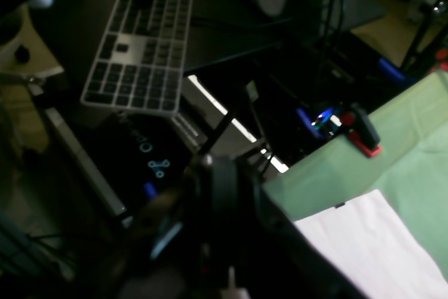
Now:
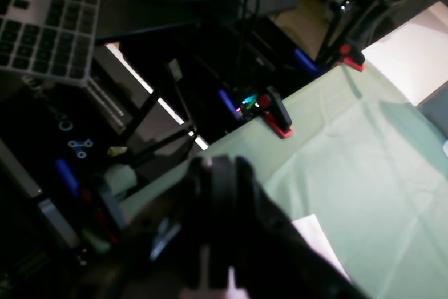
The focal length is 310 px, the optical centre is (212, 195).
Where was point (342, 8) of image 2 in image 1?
[435, 9]
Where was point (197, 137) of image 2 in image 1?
[273, 157]
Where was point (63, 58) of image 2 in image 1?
[156, 92]
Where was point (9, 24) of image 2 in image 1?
[113, 67]
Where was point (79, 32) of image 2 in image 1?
[169, 67]
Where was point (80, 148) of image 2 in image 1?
[158, 168]
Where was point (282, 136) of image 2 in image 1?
[368, 155]
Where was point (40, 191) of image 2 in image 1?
[124, 209]
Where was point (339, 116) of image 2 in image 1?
[435, 129]
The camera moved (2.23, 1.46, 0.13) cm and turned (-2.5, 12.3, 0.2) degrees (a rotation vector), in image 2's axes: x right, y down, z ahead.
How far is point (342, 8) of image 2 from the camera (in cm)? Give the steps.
Match in image 1: (435, 9)
Lens distortion: small
Corrected for the turn = (435, 9) rotated by (2.5, -12.3, -0.2) degrees = (350, 13)
Disparity in x = 350 - 342 = 8 px, too small to triangulate
Depth by eye ≈ 74.4 cm
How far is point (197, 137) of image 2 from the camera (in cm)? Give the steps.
Match in image 1: (273, 157)
Lens distortion: small
Corrected for the turn = (273, 157) rotated by (2.5, -12.3, -0.2) degrees = (206, 144)
Disparity in x = 206 - 197 = 9 px, too small to triangulate
Depth by eye ≈ 104.1 cm
